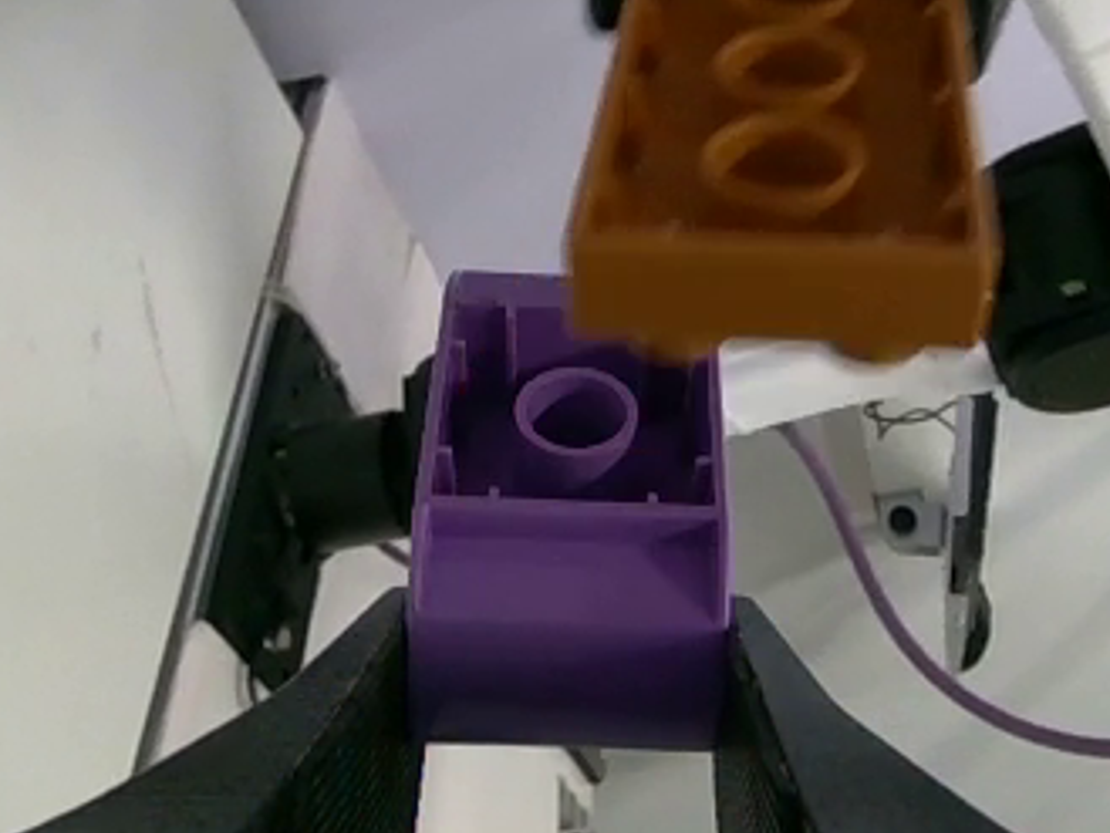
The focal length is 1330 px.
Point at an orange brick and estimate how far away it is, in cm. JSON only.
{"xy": [781, 177], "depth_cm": 10.7}
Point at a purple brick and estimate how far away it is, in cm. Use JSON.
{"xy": [571, 581], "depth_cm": 12.8}
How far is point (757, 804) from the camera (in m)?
0.097
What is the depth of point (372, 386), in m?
0.776
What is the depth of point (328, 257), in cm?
74.2
